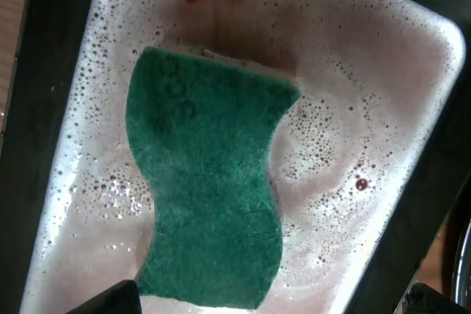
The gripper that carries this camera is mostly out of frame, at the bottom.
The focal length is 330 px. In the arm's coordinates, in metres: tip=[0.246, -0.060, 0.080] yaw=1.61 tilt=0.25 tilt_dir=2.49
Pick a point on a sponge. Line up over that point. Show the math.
Sponge: pixel (212, 173)
Spot straight below the gripper: (248, 218)
Offset right in the picture ≈ -0.016 m
Offset up in the picture ≈ 0.023 m
Picture right, in the arm's axes = (cos(yaw), sin(yaw)) = (cos(1.61), sin(1.61)) = (-0.039, 0.999)
Picture up, in the arm's axes = (-sin(yaw), cos(yaw)) = (-0.999, -0.039)
Move = offset right × picture right + offset up × picture up = -0.016 × (-0.039, 0.999) + 0.023 × (-0.999, -0.039) = (-0.022, -0.017) m
Target = tip + move = (0.246, -0.060) + (-0.022, -0.017) = (0.224, -0.077) m
Distance to move = √((-0.022)² + (-0.017)²) = 0.028 m
Lined up before the move (within 0.02 m)? 0.028 ≥ 0.02, so no
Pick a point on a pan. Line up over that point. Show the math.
Pan: pixel (37, 132)
Spot straight below the gripper: (248, 218)
Offset right in the picture ≈ -0.100 m
Offset up in the picture ≈ 0.039 m
Picture right, in the arm's axes = (cos(yaw), sin(yaw)) = (cos(1.61), sin(1.61)) = (-0.039, 0.999)
Picture up, in the arm's axes = (-sin(yaw), cos(yaw)) = (-0.999, -0.039)
Move = offset right × picture right + offset up × picture up = -0.100 × (-0.039, 0.999) + 0.039 × (-0.999, -0.039) = (-0.035, -0.101) m
Target = tip + move = (0.246, -0.060) + (-0.035, -0.101) = (0.211, -0.161) m
Distance to move = √((-0.035)² + (-0.101)²) = 0.107 m
Lined up before the move (within 0.02 m)? 0.107 ≥ 0.02, so no
